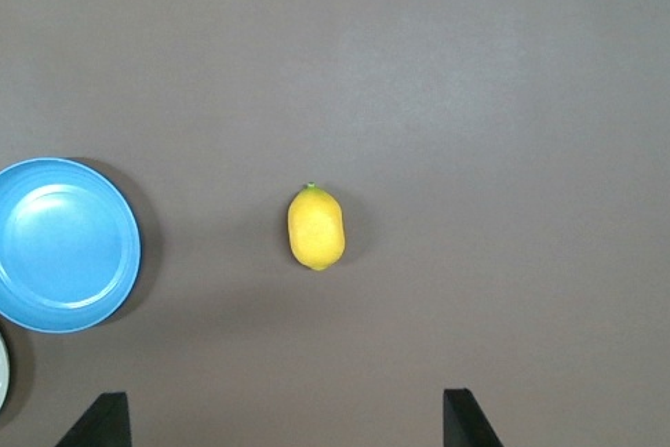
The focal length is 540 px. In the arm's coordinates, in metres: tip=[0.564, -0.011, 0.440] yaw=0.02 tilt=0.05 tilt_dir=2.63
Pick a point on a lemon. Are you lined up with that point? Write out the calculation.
Lemon: pixel (316, 226)
Where the gripper would land: (324, 225)
Error right in the image ≈ -0.008 m
Error up in the image ≈ -0.001 m
Image right, in the arm's axes = (cos(yaw), sin(yaw)) = (cos(0.02), sin(0.02)) = (1.000, 0.020)
Image up, in the arm's axes = (-sin(yaw), cos(yaw)) = (-0.020, 1.000)
Move = error right × image right + error up × image up = -0.008 × (1.000, 0.020) + (-0.001) × (-0.020, 1.000) = (-0.008, -0.001) m
Target = tip + move = (0.564, -0.011) + (-0.008, -0.001) = (0.556, -0.012) m
Length of the move = √((-0.008)² + (-0.001)²) = 0.008 m
Lined up (within 0.02 m)? 0.008 < 0.02, so yes
